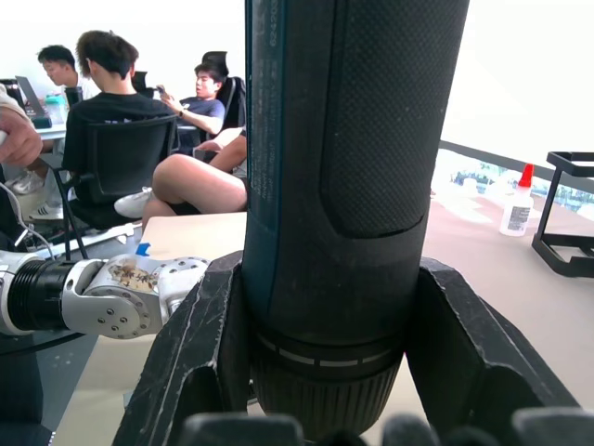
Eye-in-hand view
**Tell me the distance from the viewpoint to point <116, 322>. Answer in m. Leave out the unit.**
0.286

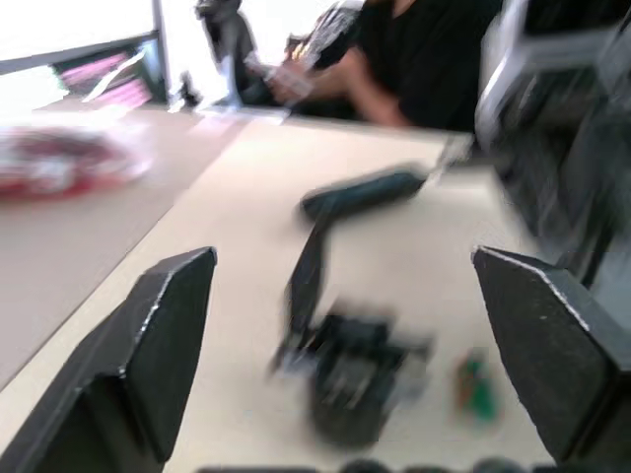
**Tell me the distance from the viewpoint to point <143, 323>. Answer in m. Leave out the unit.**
0.064

